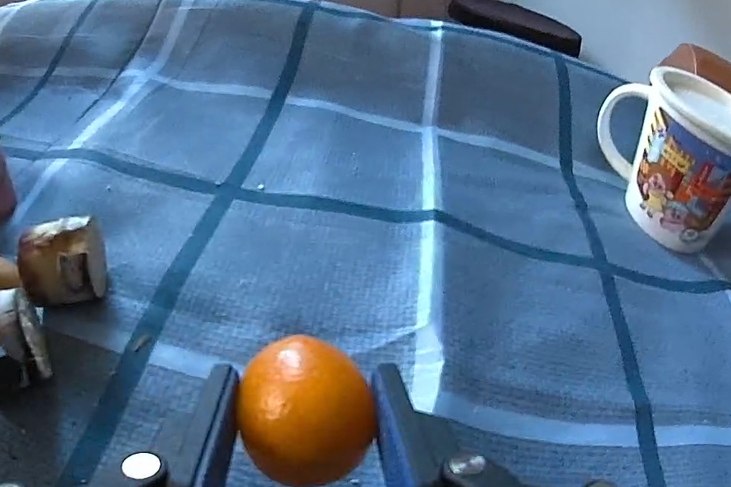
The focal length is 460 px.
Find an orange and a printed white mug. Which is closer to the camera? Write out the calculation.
Orange: at (306, 409), depth ≈ 10.0 cm
Printed white mug: at (688, 181), depth ≈ 19.9 cm
Depths: 10.0 < 19.9
Closer: orange
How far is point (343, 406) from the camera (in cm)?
10.2
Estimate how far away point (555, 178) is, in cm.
27.3
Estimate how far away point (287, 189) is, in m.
0.236
